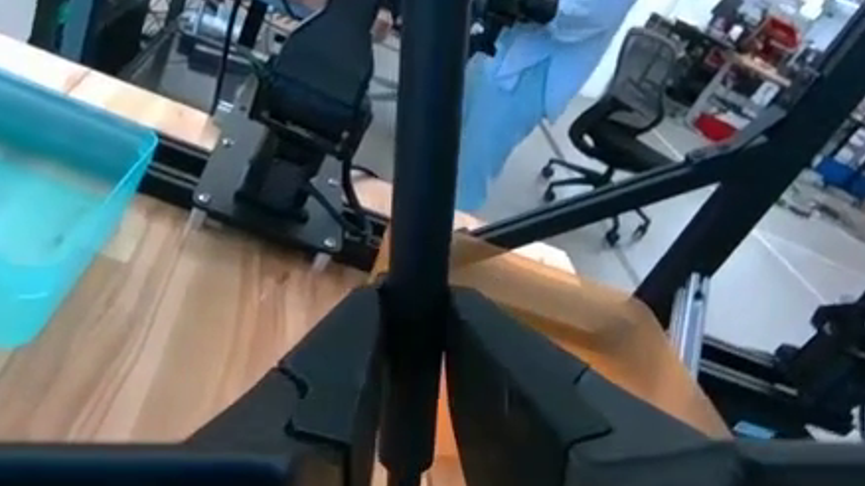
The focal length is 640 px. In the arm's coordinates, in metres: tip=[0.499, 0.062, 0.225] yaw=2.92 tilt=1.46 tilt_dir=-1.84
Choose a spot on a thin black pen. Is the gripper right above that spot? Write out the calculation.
Thin black pen: pixel (411, 143)
Spot straight below the gripper: (423, 319)
Gap right in the image ≈ -0.015 m
Gap up in the image ≈ 0.000 m
Image right, in the arm's axes = (cos(yaw), sin(yaw)) = (cos(2.92), sin(2.92)) = (-0.976, 0.220)
Image up, in the arm's axes = (-sin(yaw), cos(yaw)) = (-0.220, -0.976)
Move = gap right * image right + gap up * image up = -0.015 * (-0.976, 0.220) + 0.000 * (-0.220, -0.976) = (0.015, -0.003) m
New position = tip + move = (0.499, 0.062) + (0.015, -0.003) = (0.514, 0.059) m
Length of the move = sqrt(0.015^2 + (-0.003)^2) = 0.015 m
Lined up (within 0.02 m)? 0.015 < 0.02, so yes
